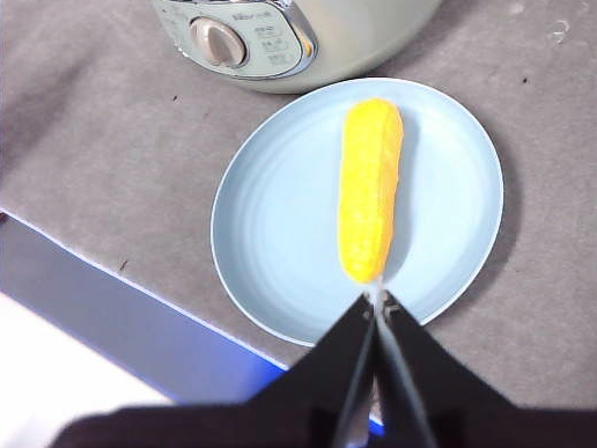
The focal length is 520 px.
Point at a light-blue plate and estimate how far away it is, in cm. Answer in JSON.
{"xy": [273, 218], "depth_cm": 38.3}
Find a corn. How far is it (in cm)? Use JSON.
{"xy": [371, 131], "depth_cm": 35.4}
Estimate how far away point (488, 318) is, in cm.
31.9
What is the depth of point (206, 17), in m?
0.340
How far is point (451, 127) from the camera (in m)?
0.372
